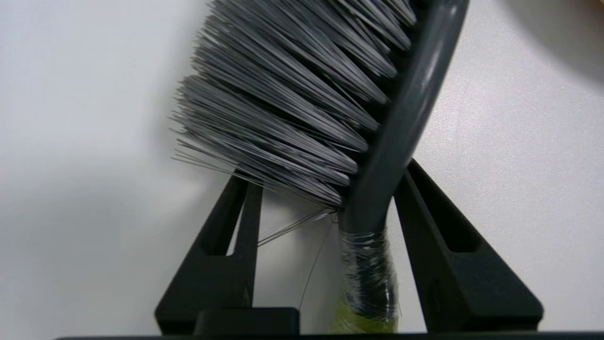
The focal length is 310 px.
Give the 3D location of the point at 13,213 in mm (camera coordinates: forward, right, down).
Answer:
(126, -123, 16)

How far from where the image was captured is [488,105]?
14.0cm

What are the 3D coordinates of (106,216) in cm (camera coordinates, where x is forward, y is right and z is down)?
(12.9, -8.6, 1.8)

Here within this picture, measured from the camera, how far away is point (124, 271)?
0.426 feet

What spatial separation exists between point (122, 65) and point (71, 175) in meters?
0.051

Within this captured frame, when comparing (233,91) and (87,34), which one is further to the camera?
(87,34)

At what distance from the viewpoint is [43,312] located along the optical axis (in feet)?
0.420

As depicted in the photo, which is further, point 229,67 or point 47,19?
point 47,19

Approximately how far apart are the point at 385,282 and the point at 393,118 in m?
0.059

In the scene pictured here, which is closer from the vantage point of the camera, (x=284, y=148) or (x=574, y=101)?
(x=284, y=148)

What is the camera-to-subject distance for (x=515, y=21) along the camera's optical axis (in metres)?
0.140

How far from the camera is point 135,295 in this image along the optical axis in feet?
0.428

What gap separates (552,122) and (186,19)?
173 millimetres

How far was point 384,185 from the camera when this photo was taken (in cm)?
10.6

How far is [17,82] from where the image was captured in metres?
0.126

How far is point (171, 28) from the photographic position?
130 mm

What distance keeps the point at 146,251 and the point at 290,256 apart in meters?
0.062

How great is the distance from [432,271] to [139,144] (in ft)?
0.403

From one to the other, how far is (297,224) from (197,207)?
1.72 inches

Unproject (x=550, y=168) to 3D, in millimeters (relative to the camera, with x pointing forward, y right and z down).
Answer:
(142, 115, -3)

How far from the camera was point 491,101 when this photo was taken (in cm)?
14.0
